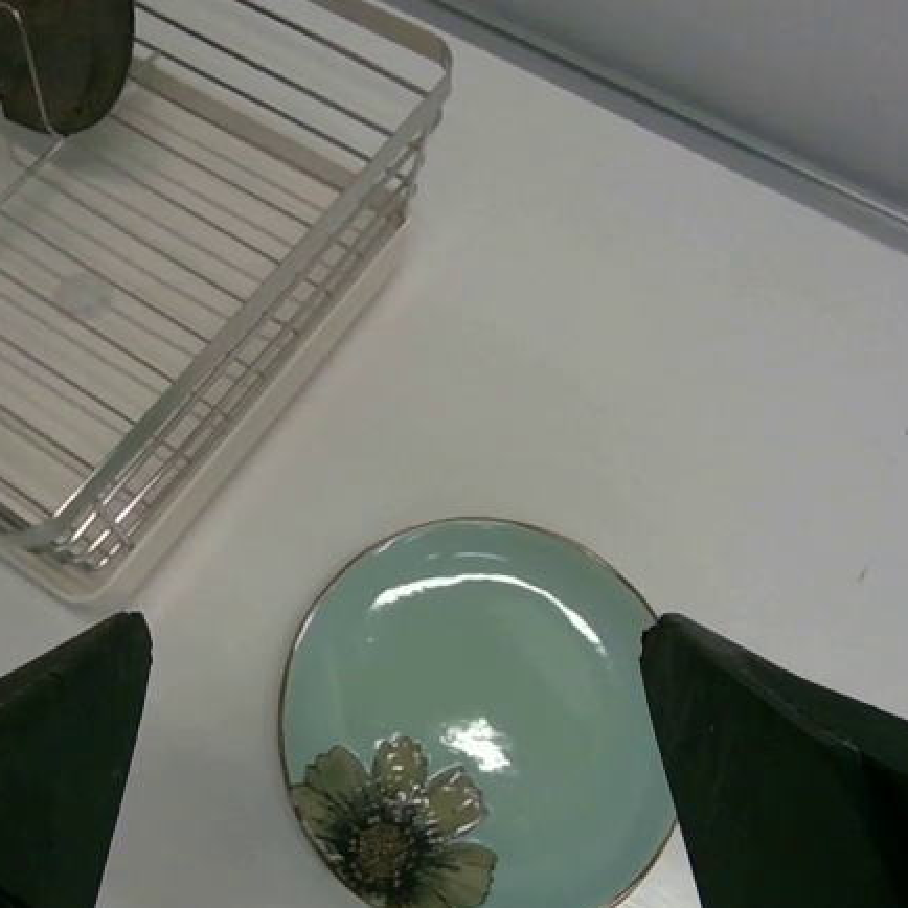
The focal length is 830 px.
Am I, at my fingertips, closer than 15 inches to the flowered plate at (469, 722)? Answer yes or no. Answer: yes
